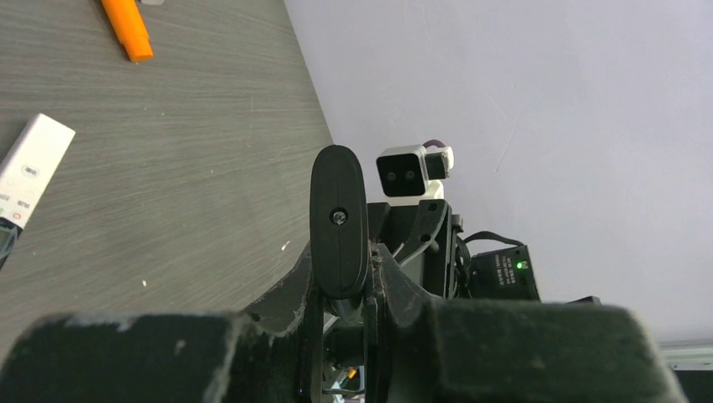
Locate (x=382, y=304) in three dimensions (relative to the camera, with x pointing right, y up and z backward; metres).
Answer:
(0.006, -0.023, -0.081)

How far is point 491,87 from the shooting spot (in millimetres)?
716

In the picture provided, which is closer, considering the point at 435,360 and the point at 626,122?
the point at 435,360

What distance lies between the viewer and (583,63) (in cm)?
65.1

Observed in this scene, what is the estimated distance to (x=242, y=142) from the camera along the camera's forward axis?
0.560 meters

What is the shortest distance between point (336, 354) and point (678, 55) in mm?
755

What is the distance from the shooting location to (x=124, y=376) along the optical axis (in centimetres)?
3.0

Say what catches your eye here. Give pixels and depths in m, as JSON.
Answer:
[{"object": "long black bar", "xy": [339, 222], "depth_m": 0.096}, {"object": "remote control", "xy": [29, 171], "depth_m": 0.290}]

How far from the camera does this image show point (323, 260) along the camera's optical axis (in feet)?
0.308

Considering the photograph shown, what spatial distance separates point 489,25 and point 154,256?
0.690m

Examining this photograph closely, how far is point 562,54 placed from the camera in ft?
2.166

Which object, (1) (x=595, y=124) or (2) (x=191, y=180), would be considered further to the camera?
(1) (x=595, y=124)

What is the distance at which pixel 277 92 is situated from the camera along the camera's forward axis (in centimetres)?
67.6

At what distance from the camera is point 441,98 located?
75.3 cm

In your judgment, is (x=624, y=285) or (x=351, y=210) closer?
(x=351, y=210)

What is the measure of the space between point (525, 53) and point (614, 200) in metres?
0.325

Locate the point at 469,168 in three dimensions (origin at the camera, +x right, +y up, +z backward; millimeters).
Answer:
(237, 72, -762)

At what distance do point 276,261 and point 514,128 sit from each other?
52.1 cm
